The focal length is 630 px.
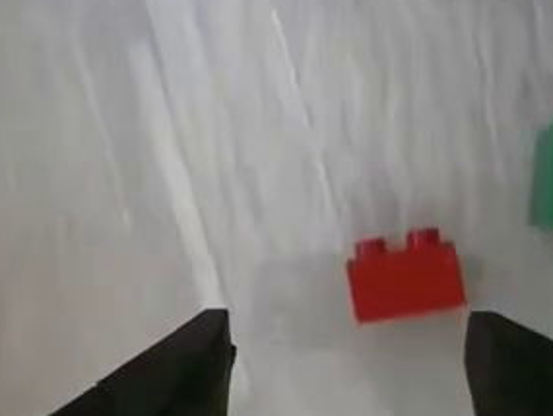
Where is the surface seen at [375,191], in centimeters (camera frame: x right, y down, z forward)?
(3.4, -0.5, 21.6)

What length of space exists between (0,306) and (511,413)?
20.5 centimetres

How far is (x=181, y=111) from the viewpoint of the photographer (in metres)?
0.228

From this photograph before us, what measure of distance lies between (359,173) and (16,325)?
0.141 metres

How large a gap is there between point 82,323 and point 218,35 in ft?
0.381

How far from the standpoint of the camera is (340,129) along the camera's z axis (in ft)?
0.718

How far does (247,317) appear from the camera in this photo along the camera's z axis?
8.75 inches

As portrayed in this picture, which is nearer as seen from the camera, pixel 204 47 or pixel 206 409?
pixel 206 409

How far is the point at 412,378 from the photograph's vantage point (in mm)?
213

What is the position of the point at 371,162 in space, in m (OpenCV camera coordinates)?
(0.032, -0.015, 0.217)

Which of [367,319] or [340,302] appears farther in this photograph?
[340,302]

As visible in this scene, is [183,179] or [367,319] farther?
[183,179]

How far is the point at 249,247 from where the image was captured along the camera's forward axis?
22.3 cm

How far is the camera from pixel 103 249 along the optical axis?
23.2cm

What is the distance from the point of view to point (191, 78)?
22.8 centimetres

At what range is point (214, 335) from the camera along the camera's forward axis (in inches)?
3.73

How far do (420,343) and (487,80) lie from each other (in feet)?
0.298
